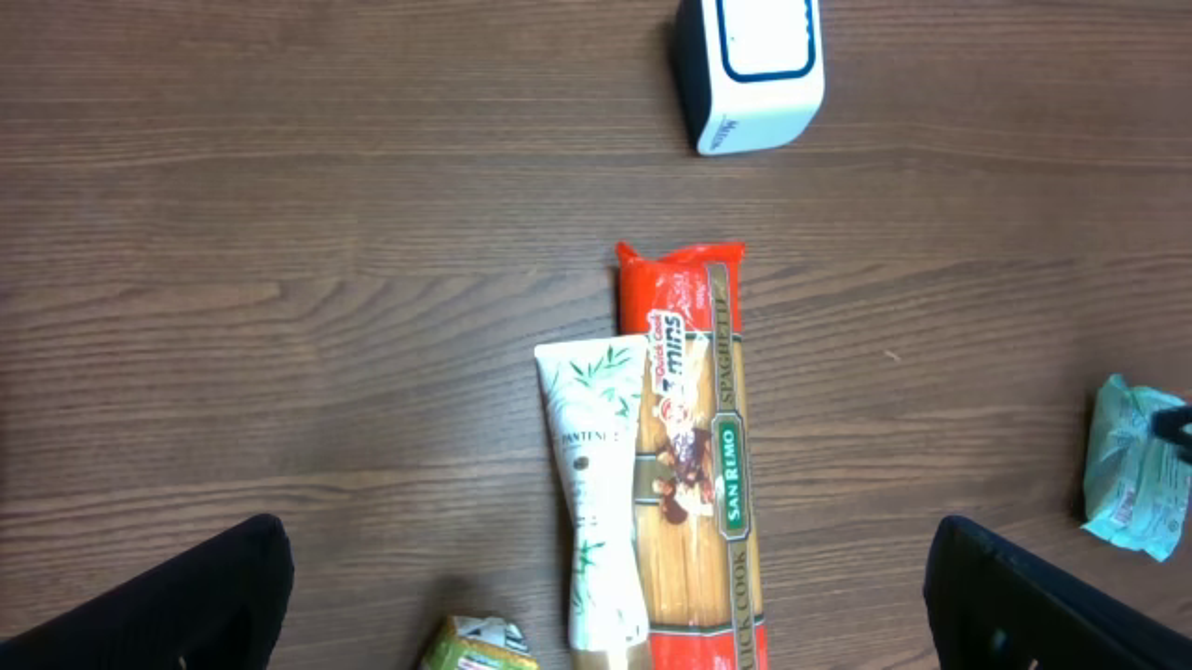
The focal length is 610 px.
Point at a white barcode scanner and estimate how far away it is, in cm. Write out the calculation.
Location: (747, 56)
Edges: (678, 78), (824, 78)
Apparent span = 824 - 678 = 146 px
Physical span ≈ 10.4 cm
Depth = focal length × physical span / apparent span = 610 × 10.4 / 146 = 43.5 cm
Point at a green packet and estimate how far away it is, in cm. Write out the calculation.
Location: (1137, 471)
Edges: (1128, 547), (1148, 388)
Apparent span = √((1148 - 1128)² + (547 - 388)²) = 160 px
Physical span ≈ 12.4 cm
Depth = focal length × physical span / apparent span = 610 × 12.4 / 160 = 47.3 cm
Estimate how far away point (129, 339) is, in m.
0.37
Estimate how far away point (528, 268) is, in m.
0.42
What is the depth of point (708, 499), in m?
0.38
